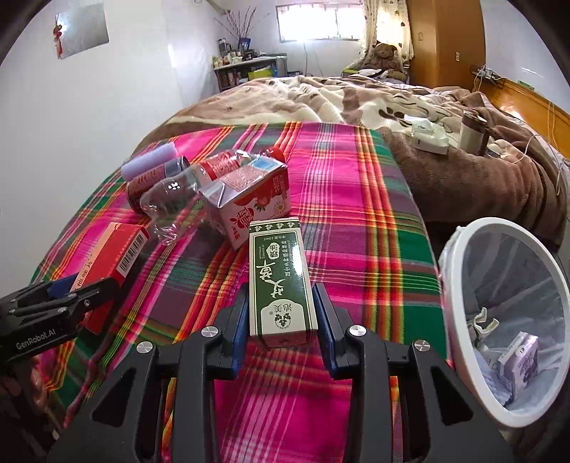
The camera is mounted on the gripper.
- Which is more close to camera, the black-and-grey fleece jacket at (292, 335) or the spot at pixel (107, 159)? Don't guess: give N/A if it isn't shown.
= N/A
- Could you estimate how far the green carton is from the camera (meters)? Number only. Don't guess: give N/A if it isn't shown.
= 0.103
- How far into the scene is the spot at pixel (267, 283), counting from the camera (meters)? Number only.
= 0.103
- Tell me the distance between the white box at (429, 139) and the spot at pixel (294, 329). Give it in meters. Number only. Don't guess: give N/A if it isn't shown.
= 0.551
